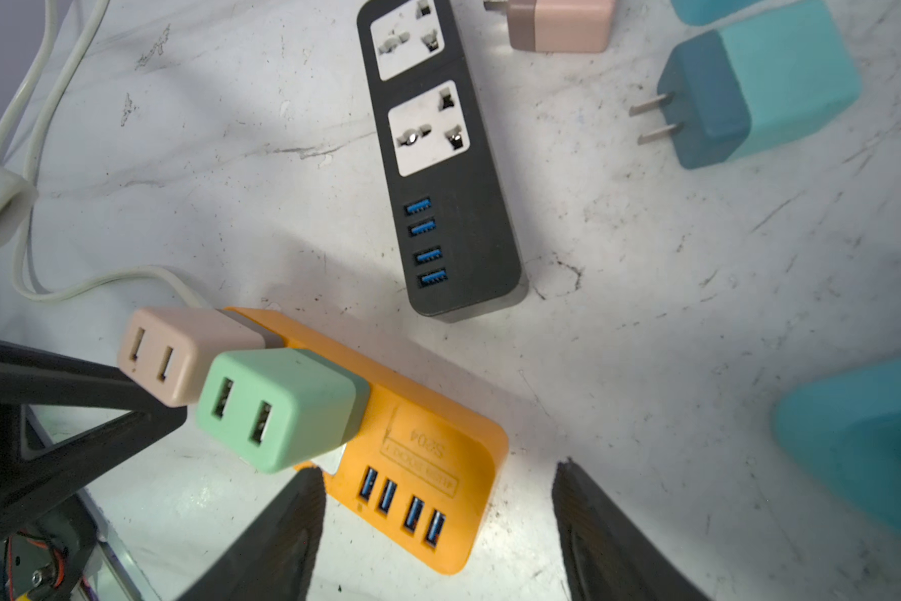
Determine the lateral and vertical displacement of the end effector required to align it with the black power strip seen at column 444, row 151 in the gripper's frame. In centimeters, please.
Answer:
You'd move 0.6 cm to the right and 7.0 cm up.
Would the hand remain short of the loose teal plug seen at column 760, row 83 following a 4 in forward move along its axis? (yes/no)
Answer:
No
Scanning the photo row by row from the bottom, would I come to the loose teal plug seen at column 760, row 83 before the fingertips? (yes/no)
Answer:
No.
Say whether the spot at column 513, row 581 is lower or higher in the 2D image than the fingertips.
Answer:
In the 2D image, the spot at column 513, row 581 appears lower than the fingertips.
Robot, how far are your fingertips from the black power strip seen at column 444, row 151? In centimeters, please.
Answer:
The gap is 12.0 cm.
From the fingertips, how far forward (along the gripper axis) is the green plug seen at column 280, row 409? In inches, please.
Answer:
Looks like 0.7 in.
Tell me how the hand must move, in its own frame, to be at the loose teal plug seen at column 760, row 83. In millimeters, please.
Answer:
In the end effector's frame, the offset from the fingertips to the loose teal plug seen at column 760, row 83 is 114 mm to the right, 93 mm up and 72 mm forward.
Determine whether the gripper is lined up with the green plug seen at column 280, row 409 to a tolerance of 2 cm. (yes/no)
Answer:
No
